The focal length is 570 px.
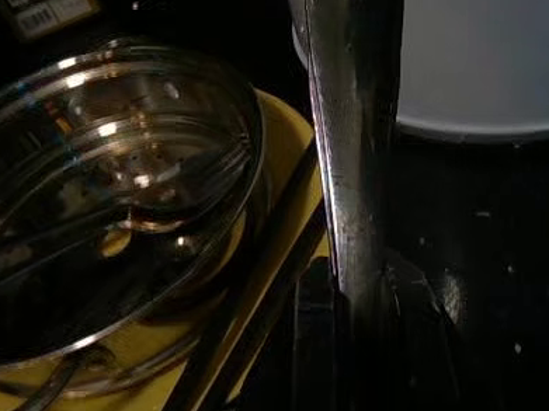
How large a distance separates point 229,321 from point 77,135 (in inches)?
5.25

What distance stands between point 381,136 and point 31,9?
412 millimetres

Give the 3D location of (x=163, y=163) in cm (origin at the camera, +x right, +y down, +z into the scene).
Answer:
(-5.5, -2.1, 28.9)

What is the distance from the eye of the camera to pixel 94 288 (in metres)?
0.255

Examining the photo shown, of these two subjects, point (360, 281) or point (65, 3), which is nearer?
point (360, 281)

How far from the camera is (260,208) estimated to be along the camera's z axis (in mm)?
248

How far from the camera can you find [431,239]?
0.806ft

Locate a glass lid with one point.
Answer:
(73,198)

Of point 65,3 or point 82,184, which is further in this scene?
point 65,3

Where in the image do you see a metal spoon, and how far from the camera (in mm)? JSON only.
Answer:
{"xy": [353, 86], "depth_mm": 94}

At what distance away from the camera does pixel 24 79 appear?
0.281 metres

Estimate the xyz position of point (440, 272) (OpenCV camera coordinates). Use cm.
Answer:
(7.0, 2.8, 23.6)

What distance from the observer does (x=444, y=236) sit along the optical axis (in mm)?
245

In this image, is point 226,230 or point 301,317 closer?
point 301,317

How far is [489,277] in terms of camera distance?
229 millimetres

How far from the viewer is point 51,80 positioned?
11.21 inches

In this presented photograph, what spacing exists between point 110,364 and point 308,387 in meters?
0.164

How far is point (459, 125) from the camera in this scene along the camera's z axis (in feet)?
0.873

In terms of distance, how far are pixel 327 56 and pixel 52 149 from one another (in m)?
0.231
